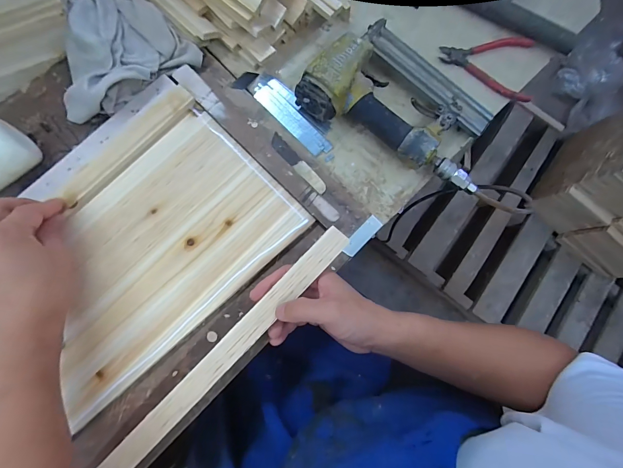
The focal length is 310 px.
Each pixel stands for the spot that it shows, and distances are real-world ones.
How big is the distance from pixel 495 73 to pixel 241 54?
369 mm

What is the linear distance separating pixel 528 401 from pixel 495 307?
0.788 m

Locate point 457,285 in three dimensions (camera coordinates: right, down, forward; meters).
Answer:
(0.479, 0.170, 1.012)

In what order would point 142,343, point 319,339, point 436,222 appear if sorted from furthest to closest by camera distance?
point 436,222
point 319,339
point 142,343

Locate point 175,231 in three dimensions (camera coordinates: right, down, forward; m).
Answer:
(-0.165, -0.002, 0.382)

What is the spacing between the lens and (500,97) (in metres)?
0.457

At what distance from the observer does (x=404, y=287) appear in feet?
3.569

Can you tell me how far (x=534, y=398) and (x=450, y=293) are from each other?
2.407 feet

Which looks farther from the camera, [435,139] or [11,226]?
[435,139]

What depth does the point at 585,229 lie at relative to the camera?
94.4 centimetres

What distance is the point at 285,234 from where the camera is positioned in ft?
1.287

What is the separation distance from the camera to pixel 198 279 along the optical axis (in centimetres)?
37.3

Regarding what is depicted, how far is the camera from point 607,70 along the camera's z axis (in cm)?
117.3

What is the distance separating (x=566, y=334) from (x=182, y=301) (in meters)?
1.243

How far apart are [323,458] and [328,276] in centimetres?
19.1

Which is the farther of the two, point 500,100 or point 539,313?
point 539,313

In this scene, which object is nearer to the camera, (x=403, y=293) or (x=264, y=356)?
(x=264, y=356)

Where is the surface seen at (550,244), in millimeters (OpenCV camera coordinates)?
(830, 36, 1069)

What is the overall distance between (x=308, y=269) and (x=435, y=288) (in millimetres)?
831

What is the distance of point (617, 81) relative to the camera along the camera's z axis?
114.8 cm

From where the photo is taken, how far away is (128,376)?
1.156ft

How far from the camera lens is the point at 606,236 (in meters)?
0.916

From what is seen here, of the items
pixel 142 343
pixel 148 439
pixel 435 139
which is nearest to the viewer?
pixel 148 439
